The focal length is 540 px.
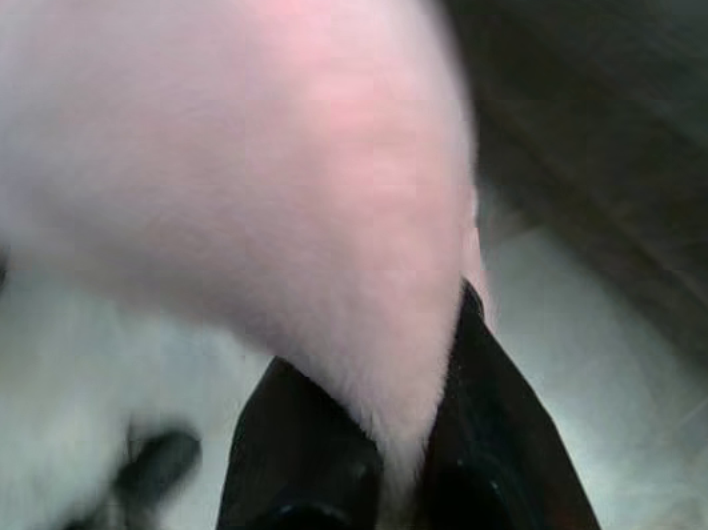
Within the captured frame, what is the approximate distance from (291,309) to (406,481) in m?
0.023

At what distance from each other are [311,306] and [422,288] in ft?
0.041

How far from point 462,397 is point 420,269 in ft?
0.047

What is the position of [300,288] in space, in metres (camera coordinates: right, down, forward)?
(-0.006, 0.002, 0.057)

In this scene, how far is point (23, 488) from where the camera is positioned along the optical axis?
65.0 centimetres

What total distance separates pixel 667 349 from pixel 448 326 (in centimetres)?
97.9

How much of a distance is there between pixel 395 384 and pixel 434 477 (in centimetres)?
1.0

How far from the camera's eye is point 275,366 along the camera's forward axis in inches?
2.58

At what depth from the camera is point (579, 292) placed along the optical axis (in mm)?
875

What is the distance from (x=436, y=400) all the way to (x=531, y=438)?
1.0 centimetres

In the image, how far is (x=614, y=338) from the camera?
881 mm

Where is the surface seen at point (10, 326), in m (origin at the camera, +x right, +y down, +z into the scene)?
(-0.479, 0.086, 0.727)

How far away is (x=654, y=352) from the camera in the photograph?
35.10 inches

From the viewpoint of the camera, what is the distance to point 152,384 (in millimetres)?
675

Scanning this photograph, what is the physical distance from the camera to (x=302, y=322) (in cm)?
5.8

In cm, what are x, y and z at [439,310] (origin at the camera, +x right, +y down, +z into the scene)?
(1.0, 0.5, 6.3)

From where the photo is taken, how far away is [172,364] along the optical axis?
0.680 meters

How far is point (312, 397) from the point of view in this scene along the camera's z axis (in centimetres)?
6.0
